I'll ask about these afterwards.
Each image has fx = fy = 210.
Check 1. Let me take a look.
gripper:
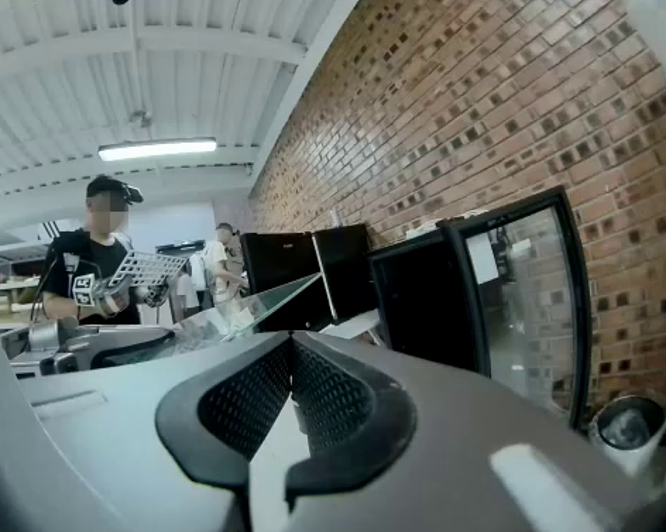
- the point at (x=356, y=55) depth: 92.9 cm
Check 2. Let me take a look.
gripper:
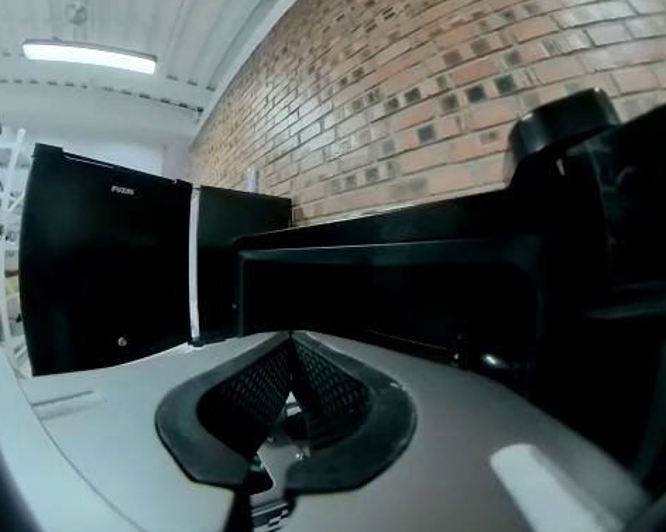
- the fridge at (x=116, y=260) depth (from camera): 32.0 cm
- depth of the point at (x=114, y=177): 28.5 cm
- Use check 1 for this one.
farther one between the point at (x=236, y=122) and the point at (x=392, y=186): the point at (x=236, y=122)
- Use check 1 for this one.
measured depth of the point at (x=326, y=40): 103.1 cm
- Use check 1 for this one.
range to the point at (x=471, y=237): 46.6 cm
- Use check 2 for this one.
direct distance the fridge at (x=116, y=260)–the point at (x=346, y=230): 50.1 cm
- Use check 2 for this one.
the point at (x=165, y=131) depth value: 184.0 cm
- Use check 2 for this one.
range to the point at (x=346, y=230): 15.3 cm
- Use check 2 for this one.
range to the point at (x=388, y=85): 48.6 cm
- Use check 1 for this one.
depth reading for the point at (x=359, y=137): 114.7 cm
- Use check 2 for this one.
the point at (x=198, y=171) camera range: 185.2 cm
